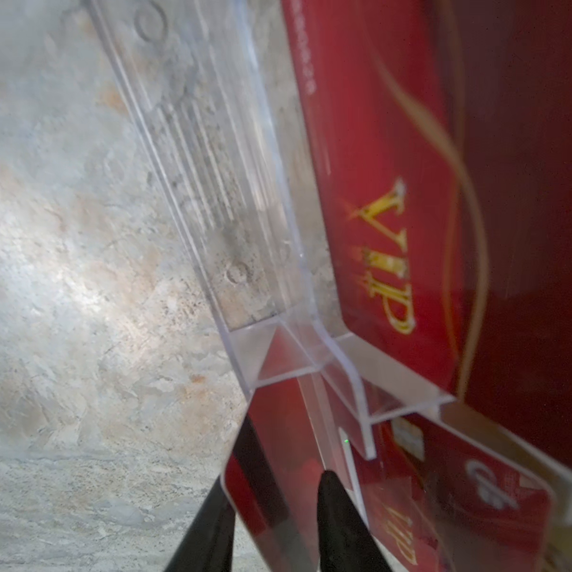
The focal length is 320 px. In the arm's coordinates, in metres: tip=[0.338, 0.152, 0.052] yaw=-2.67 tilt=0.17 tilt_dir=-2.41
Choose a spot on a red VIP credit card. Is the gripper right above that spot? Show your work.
Red VIP credit card: at (456, 507)
Where the gripper would land: (251, 401)
Offset right in the image ≈ 0.040 m
Offset up in the image ≈ 0.017 m (as if seen from straight overhead; perspective puts the point's pixel below the landing spot)
Image right, in the arm's axes = (cos(yaw), sin(yaw)) = (cos(-2.67), sin(-2.67)) = (-0.891, -0.454)
Image up, in the arm's axes = (-sin(yaw), cos(yaw)) = (0.454, -0.891)
Move = offset right * image right + offset up * image up = 0.040 * (-0.891, -0.454) + 0.017 * (0.454, -0.891) = (-0.028, -0.033) m
Goal = tip + move = (0.338, 0.152) + (-0.028, -0.033) = (0.310, 0.119) m
Length of the move = sqrt((-0.028)^2 + (-0.033)^2) = 0.043 m
Lined up (within 0.02 m)? 0.043 >= 0.02, so no
